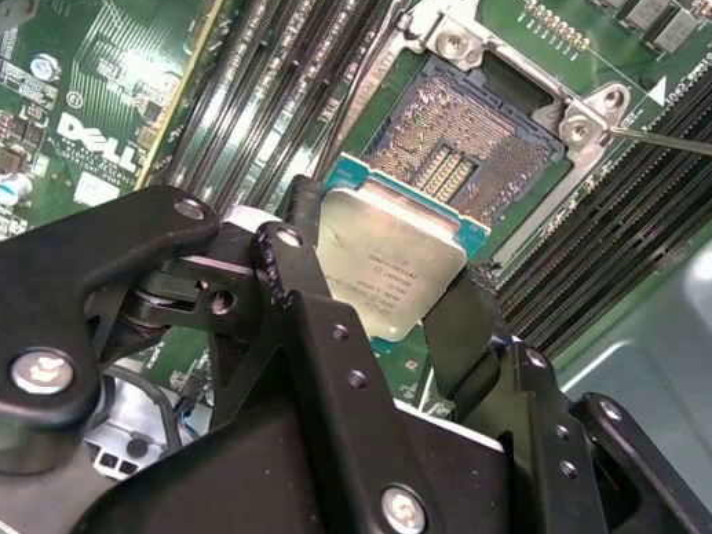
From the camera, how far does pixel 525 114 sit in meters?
0.166

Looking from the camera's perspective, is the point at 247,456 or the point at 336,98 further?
the point at 336,98

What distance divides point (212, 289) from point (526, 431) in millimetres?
62

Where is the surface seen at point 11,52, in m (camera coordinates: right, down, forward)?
(-0.103, -0.064, 0.160)

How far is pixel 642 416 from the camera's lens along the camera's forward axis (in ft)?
0.589

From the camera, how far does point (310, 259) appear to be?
0.107m

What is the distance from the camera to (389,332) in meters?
0.161

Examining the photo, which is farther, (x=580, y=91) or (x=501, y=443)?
(x=580, y=91)

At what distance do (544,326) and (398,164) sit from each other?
0.086 metres

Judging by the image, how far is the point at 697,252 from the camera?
0.623 feet

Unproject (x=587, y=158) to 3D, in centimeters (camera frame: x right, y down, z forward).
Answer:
(7.2, -3.4, 17.1)

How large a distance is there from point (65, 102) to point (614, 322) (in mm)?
204

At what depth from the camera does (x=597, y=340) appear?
209mm

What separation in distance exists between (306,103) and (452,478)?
0.121m

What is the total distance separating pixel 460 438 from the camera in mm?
89

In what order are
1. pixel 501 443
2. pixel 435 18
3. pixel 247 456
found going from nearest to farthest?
pixel 247 456 → pixel 501 443 → pixel 435 18

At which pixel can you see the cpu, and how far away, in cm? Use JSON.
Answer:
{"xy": [390, 271], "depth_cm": 14.8}

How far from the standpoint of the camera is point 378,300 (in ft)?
0.507
